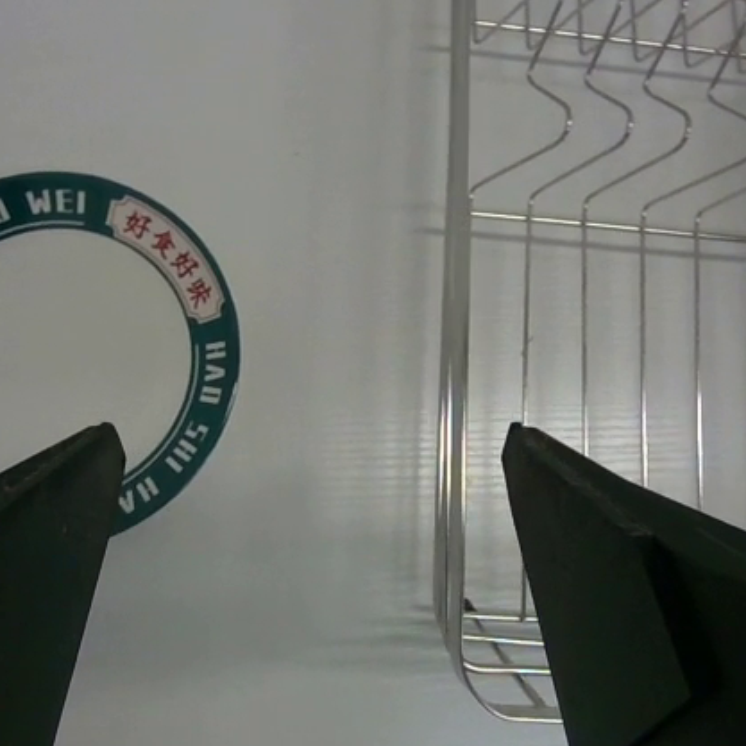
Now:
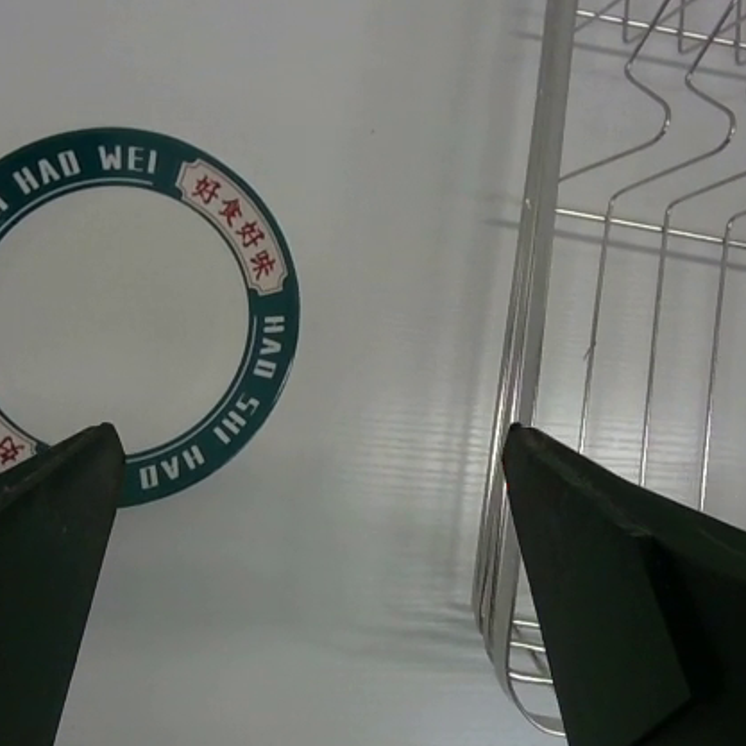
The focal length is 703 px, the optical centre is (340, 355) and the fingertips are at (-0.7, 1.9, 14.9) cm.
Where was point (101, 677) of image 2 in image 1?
[81, 718]
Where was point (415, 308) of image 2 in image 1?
[353, 321]
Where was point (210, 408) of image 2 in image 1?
[160, 439]
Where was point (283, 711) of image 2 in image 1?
[263, 731]
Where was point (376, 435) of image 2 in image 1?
[328, 448]
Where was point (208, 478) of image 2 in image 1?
[163, 508]
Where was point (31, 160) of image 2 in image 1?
out of view
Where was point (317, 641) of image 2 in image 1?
[289, 658]
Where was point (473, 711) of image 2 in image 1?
[444, 709]
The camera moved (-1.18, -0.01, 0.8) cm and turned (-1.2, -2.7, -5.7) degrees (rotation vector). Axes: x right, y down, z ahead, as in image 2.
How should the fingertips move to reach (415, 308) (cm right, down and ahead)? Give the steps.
In image 1: (353, 321)
Lens distortion: small
Without the rotation = (353, 321) rotated by (1.2, 2.7, 5.7) degrees = (390, 309)
Shift in x = 390 − 415 = -25 px
Pixels from centre = 390 − 340 = 50 px
Depth = (focal length × move right − pixels from centre × move ahead) ÷ shift = (703 × (-1.18) − 50 × 0.8) ÷ (-25) = (-829.54 − 40) ÷ (-25) = -869.54 ÷ (-25) = 34.8 cm
Right of the camera = (x − centre x) × depth ÷ focal length = (415 − 340) × 34.8 ÷ 703 = 3.7 cm
Down from the camera = (y − centre y) × depth ÷ focal length = (308 − 355) × 34.8 ÷ 703 = -2.3 cm
From the fingertips = (right, down, depth) − fingertips = (3.7, -2.3, 34.8) − (-0.7, 1.9, 14.9) = (4.4, -4.2, 19.9) cm
Between the fingers? no
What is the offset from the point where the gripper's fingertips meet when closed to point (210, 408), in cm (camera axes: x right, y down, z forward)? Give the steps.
In image 1: (160, 439)
Lens distortion: small
Without the rotation = (160, 439) rotated by (1.2, 2.7, 5.7) degrees = (189, 407)
Shift in x = 189 − 210 = -21 px
Pixels from centre = 189 − 340 = -151 px
Depth = (focal length × move right − pixels from centre × move ahead) ÷ shift = (703 × (-1.18) − (-151) × 0.8) ÷ (-21) = (-829.54 − (-120.8)) ÷ (-21) = -708.74 ÷ (-21) = 33.7 cm
Right of the camera = (x − centre x) × depth ÷ focal length = (210 − 340) × 33.7 ÷ 703 = -6.2 cm
Down from the camera = (y − centre y) × depth ÷ focal length = (408 − 355) × 33.7 ÷ 703 = 2.5 cm
From the fingertips = (right, down, depth) − fingertips = (-6.2, 2.5, 33.7) − (-0.7, 1.9, 14.9) = (-5.5, 0.6, 18.8) cm
Between the fingers? no
